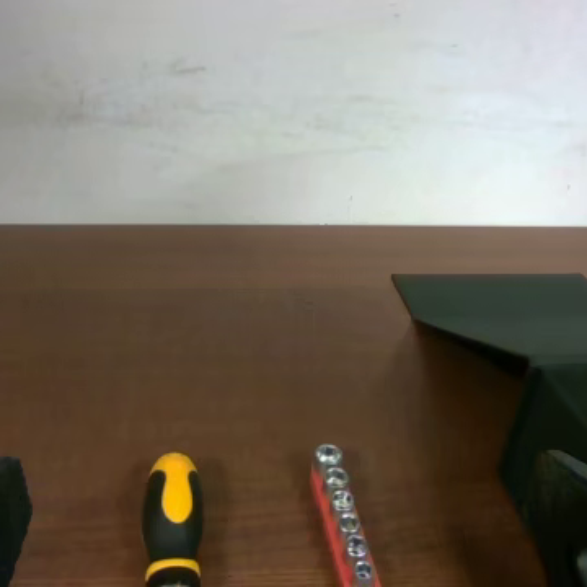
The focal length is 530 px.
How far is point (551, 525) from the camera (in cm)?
8.8
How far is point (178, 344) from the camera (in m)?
0.414
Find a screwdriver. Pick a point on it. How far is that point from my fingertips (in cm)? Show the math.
Where the fingertips would meet: pixel (276, 482), depth ≈ 9.5 cm
Screwdriver: pixel (173, 507), depth ≈ 25.1 cm
Forward = object depth - fingertip depth = 25.1 - 9.5 = 15.6 cm
Right of the fingertips ≈ -5.1 cm
Down from the fingertips ≈ 6.8 cm
Distance = sqrt(forward^2 + right^2 + down^2) = sqrt(15.6^2 + (-5.1)^2 + 6.8^2) = 17.8 cm
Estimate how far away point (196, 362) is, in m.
0.397
